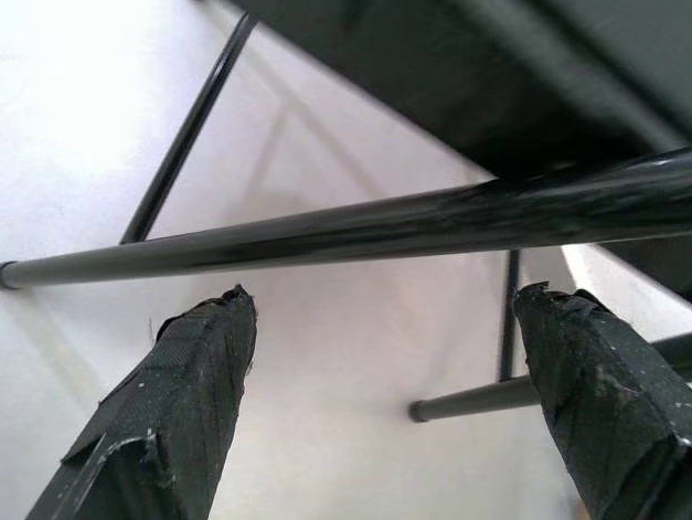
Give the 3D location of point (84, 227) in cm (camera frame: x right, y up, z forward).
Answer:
(-25.7, 3.2, 44.1)

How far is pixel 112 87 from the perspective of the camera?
0.492 m

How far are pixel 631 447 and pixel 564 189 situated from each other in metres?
0.070

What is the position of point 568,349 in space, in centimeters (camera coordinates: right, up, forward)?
(4.0, -1.6, 8.0)

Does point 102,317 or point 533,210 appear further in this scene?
point 102,317

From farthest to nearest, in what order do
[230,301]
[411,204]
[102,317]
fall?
[102,317]
[411,204]
[230,301]

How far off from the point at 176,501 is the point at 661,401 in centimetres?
7.0

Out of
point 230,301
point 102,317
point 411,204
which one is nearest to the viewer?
point 230,301

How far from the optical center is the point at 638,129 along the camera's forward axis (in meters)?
0.104

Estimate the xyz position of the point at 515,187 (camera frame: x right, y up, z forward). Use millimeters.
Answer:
(47, 20, 124)

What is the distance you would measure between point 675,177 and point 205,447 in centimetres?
11.2

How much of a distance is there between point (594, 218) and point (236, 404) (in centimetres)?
9.6

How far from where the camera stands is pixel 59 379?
1.350 ft

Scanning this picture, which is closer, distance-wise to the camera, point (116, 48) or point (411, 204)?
point (411, 204)

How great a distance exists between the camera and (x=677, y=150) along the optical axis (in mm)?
104

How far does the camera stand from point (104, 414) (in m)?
0.064

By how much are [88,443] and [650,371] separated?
8.0 centimetres

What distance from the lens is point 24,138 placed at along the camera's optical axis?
1.442 ft

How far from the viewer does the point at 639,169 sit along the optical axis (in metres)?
0.106

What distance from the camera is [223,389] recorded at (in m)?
0.083

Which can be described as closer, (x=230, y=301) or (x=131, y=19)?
(x=230, y=301)

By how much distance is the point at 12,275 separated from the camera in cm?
38.2

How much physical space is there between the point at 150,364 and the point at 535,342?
0.249 feet
